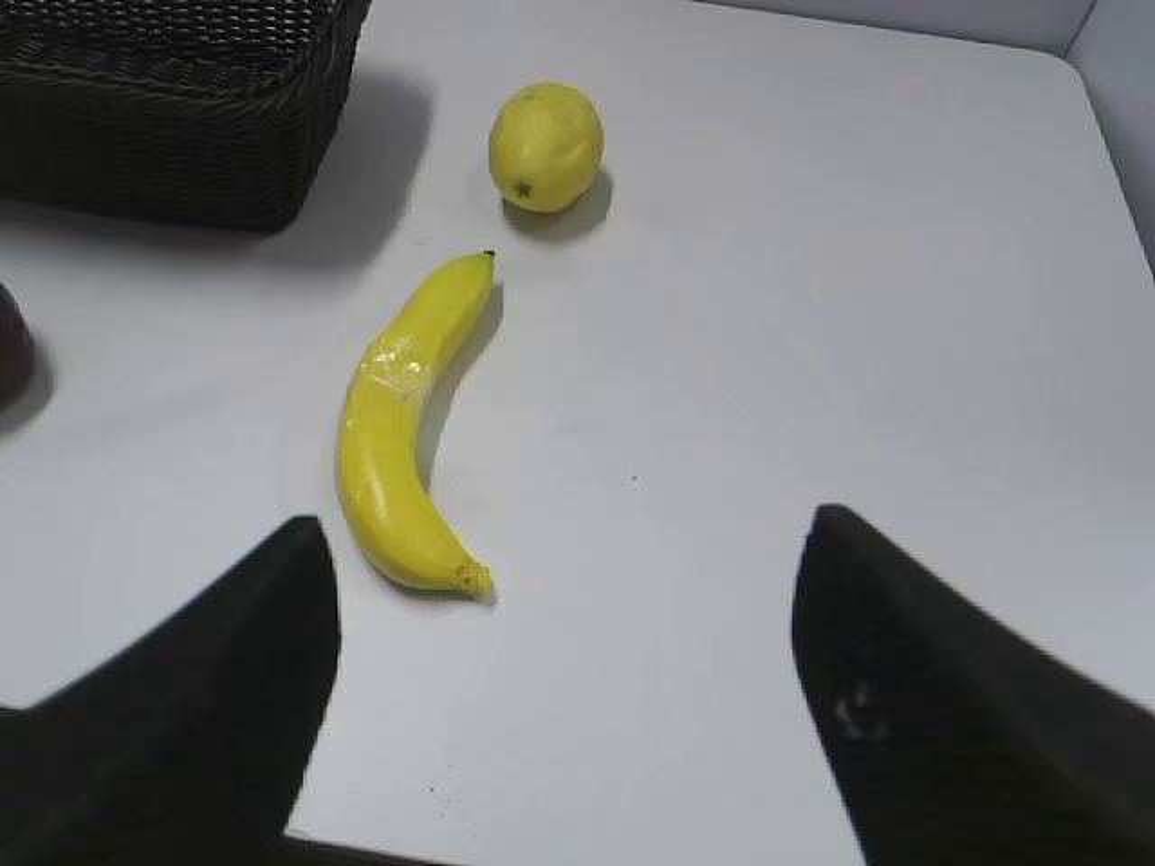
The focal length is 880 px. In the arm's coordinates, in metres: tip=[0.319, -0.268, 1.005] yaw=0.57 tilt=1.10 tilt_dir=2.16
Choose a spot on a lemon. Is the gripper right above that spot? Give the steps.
Lemon: pixel (549, 145)
Going straight down, the gripper lands: below the picture
Gap right in the picture ≈ -0.011 m
Gap up in the picture ≈ 0.329 m
Picture right, in the arm's axes = (cos(yaw), sin(yaw)) = (cos(0.57), sin(0.57)) = (0.842, 0.540)
Picture up, in the arm's axes = (-sin(yaw), cos(yaw)) = (-0.540, 0.842)
Move = gap right × picture right + gap up × picture up = -0.011 × (0.842, 0.540) + 0.329 × (-0.540, 0.842) = (-0.187, 0.271) m
New position = tip + move = (0.319, -0.268) + (-0.187, 0.271) = (0.132, 0.003) m
Length of the move = √((-0.187)² + 0.271²) = 0.329 m
Lined up (within 0.02 m)? 0.329 ≥ 0.02, so no
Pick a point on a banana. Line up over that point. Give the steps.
Banana: pixel (405, 433)
Going straight down, the gripper lands: below the picture
Gap right in the picture ≈ -0.075 m
Gap up in the picture ≈ 0.169 m
Picture right, in the arm's axes = (cos(yaw), sin(yaw)) = (cos(0.57), sin(0.57)) = (0.842, 0.540)
Picture up, in the arm's axes = (-sin(yaw), cos(yaw)) = (-0.540, 0.842)
Move = gap right × picture right + gap up × picture up = -0.075 × (0.842, 0.540) + 0.169 × (-0.540, 0.842) = (-0.154, 0.102) m
New position = tip + move = (0.319, -0.268) + (-0.154, 0.102) = (0.165, -0.166) m
Length of the move = √((-0.154)² + 0.102²) = 0.185 m
Lined up to begin with (within 0.02 m)? 0.185 ≥ 0.02, so no
